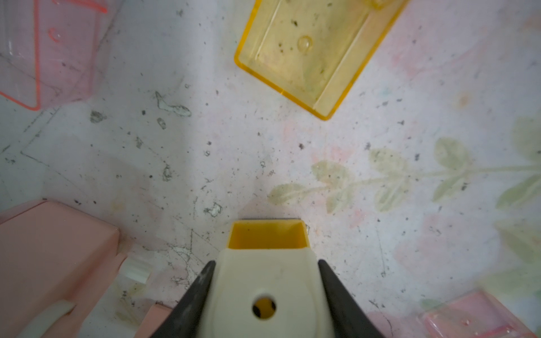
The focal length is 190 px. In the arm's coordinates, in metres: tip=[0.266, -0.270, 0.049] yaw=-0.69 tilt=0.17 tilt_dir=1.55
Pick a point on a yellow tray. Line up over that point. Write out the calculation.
Yellow tray: at (307, 58)
Where the gripper would land: (272, 226)
Offset right in the image ≈ 0.017 m
Offset up in the image ≈ 0.094 m
Image right, in the arm's axes = (cos(yaw), sin(yaw)) = (cos(-0.69), sin(-0.69)) = (0.771, -0.637)
Image up, in the arm's axes = (-sin(yaw), cos(yaw)) = (0.637, 0.771)
Move = offset right × image right + offset up × image up = 0.017 × (0.771, -0.637) + 0.094 × (0.637, 0.771) = (0.073, 0.062) m
Goal = tip + move = (0.266, -0.270) + (0.073, 0.062) = (0.339, -0.208) m
Length of the move = √(0.073² + 0.062²) = 0.096 m
Already lined up (within 0.02 m)? 0.096 ≥ 0.02, so no
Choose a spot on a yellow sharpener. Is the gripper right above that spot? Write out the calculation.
Yellow sharpener: at (249, 275)
Where the gripper would land: (272, 226)
Offset right in the image ≈ -0.006 m
Offset up in the image ≈ 0.013 m, after correcting for the viewing angle (in raw pixels, the point is below the landing spot)
Image right, in the arm's axes = (cos(yaw), sin(yaw)) = (cos(-0.69), sin(-0.69)) = (0.771, -0.637)
Image up, in the arm's axes = (-sin(yaw), cos(yaw)) = (0.637, 0.771)
Move = offset right × image right + offset up × image up = -0.006 × (0.771, -0.637) + 0.013 × (0.637, 0.771) = (0.004, 0.014) m
Goal = tip + move = (0.266, -0.270) + (0.004, 0.014) = (0.270, -0.256) m
Length of the move = √(0.004² + 0.014²) = 0.015 m
Lined up (within 0.02 m)? 0.015 < 0.02, so yes
